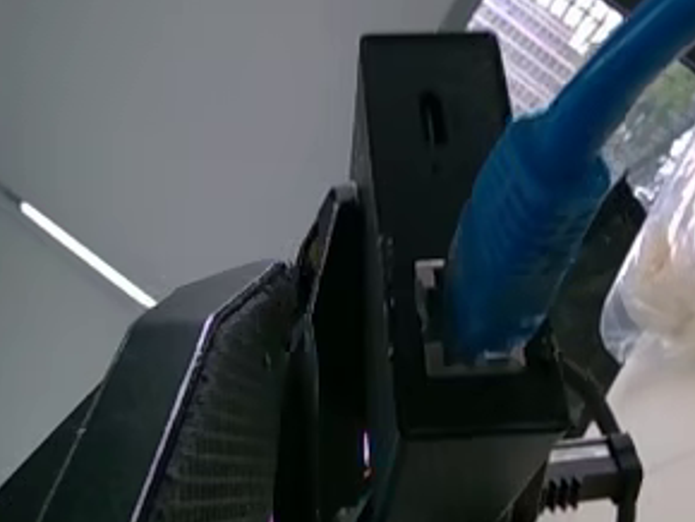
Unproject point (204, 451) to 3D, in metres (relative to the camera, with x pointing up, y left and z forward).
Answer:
(-0.014, 0.010, 0.072)

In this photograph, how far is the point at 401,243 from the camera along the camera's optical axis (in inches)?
4.69

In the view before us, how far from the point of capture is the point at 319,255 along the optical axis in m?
0.144

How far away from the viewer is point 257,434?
85 mm

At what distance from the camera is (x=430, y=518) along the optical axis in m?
0.142

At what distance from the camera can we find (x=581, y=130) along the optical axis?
0.228 feet

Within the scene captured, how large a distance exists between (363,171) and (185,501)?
7.3 cm

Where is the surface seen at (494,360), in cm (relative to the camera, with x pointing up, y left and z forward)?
(-1.1, -1.7, 10.7)

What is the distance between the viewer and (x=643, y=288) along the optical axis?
1.921ft

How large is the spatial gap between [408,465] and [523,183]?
0.165ft

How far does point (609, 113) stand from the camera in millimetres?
68

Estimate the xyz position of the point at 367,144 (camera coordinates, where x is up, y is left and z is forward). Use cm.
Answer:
(1.6, -0.3, 12.9)

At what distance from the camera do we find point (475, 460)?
11.4 centimetres

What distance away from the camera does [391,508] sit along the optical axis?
136mm
